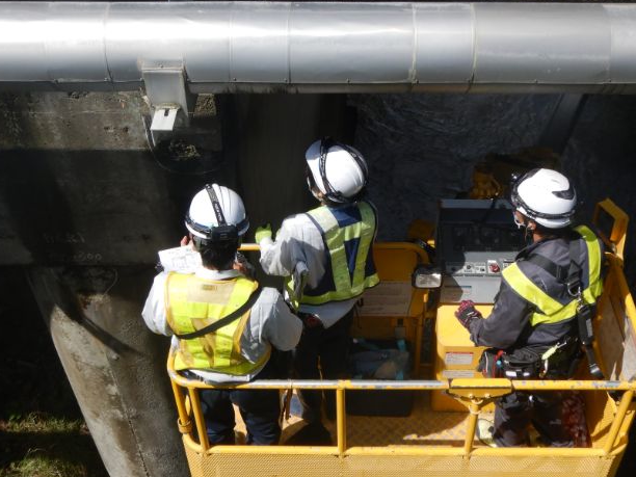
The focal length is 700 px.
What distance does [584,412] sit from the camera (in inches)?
220

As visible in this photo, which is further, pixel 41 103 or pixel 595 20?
pixel 41 103

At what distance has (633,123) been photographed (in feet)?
51.0

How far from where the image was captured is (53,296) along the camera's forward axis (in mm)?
6675

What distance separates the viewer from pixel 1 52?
4317 millimetres

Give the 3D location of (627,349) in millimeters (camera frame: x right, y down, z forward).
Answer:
(2183, 785, 4914)

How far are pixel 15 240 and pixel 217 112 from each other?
2.34m

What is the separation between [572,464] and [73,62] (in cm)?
419

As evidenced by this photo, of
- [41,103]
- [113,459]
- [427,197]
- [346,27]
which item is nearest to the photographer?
[346,27]

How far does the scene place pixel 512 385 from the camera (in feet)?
14.0

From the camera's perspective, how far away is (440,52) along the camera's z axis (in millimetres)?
4284

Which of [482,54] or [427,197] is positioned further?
[427,197]

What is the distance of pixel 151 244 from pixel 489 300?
2955 millimetres

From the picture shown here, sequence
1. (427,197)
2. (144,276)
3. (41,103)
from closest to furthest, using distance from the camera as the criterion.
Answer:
(41,103) < (144,276) < (427,197)

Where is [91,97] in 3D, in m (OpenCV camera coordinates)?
(-1.72, -1.08, 5.32)

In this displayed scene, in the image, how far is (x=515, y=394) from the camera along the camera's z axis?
16.4ft

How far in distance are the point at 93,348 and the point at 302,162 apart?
348cm

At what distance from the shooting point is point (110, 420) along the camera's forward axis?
7.74m

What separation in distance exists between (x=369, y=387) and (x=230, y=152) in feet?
7.59

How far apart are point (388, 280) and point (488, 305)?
2.80ft

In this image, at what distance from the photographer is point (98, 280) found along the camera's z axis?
6485mm

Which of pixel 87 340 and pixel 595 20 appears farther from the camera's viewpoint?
pixel 87 340

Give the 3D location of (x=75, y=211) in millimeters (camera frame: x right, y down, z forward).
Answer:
(-2075, -232, 6001)
